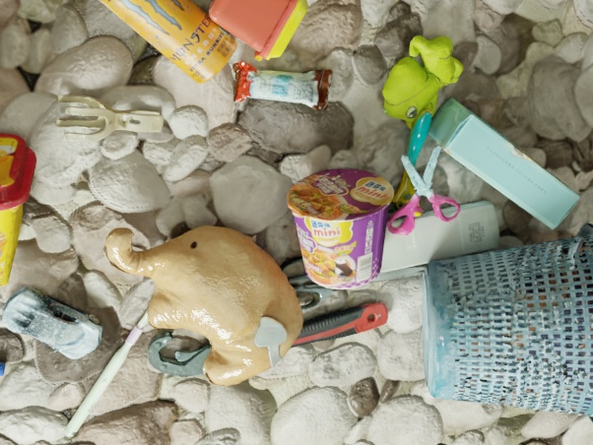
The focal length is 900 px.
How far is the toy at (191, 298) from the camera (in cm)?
95.5
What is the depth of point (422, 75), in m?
0.956
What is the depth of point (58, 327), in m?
0.933
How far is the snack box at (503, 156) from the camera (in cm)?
100.5
